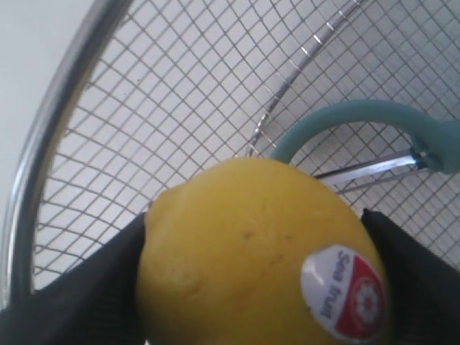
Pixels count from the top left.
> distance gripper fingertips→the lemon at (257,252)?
1.7 inches.
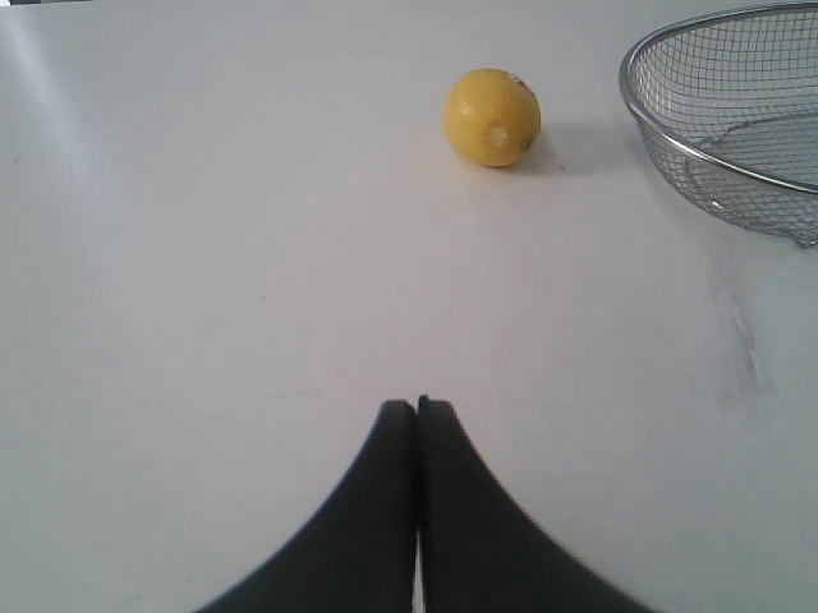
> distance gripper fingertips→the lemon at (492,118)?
10.9 inches.
